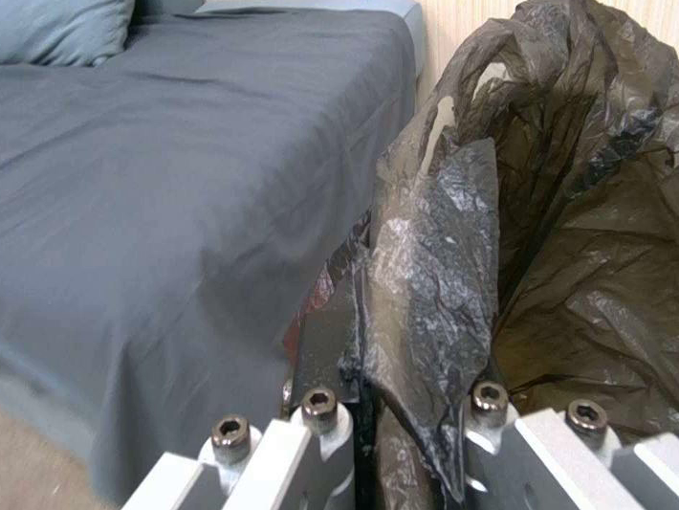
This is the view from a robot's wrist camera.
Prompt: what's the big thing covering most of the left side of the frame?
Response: It looks like a bed or couch covered with a dark grey sheet.

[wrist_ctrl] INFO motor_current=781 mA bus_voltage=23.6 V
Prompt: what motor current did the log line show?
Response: The motor current was 781 mA.

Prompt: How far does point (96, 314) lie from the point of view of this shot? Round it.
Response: About 39 cm.

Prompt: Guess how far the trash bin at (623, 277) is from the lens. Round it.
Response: Roughly 18 cm.

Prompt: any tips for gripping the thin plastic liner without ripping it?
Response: Pinch a gathered fold of it with light force and pull slowly, since thin plastic tears and snags easily.

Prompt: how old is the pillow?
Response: Can't tell its age from a photo.

